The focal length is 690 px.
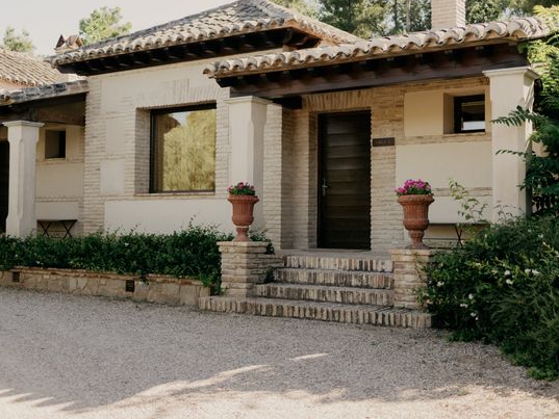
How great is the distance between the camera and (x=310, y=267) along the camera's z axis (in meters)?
9.38

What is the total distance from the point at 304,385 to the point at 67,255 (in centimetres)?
675

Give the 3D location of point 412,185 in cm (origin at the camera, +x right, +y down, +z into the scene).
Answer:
(153, -28, 802)

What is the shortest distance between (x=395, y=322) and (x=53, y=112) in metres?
8.47

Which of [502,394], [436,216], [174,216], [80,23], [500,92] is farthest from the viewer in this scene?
[80,23]

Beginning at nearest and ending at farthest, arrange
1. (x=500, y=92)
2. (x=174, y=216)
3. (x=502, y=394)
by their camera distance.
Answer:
1. (x=502, y=394)
2. (x=500, y=92)
3. (x=174, y=216)

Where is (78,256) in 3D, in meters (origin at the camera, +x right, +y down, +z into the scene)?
(-3.15, 0.73, 10.83)

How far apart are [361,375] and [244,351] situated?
133 cm

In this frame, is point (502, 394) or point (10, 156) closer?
point (502, 394)

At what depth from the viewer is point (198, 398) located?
4.86 m

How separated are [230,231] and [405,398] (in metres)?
6.63

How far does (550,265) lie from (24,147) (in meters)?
9.41

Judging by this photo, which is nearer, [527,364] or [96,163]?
[527,364]

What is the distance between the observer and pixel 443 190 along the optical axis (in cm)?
1017

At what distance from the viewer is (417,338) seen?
688cm

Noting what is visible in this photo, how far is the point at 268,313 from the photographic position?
8.43 metres

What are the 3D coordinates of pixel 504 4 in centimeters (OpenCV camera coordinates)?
(851, -777, 2643)

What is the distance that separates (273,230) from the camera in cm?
1115

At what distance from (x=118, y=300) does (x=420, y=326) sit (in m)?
4.64

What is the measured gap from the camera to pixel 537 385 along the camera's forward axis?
5.21 meters

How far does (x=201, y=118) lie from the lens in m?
12.1

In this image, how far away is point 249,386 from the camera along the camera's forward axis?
5211 mm
